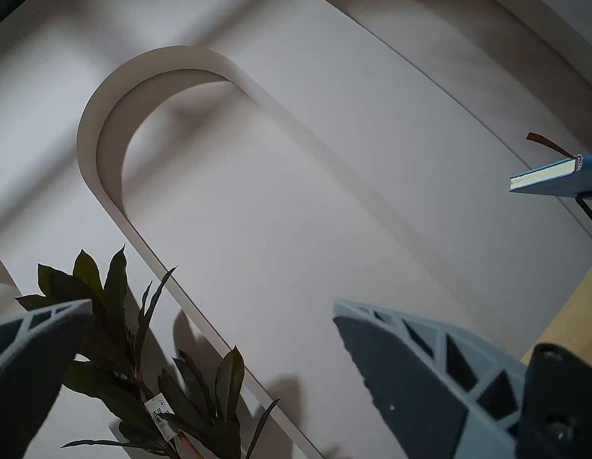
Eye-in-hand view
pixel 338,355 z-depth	1.45 m
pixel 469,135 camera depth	1.41 m
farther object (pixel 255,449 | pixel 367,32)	Pixel 367,32
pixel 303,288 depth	1.48 m
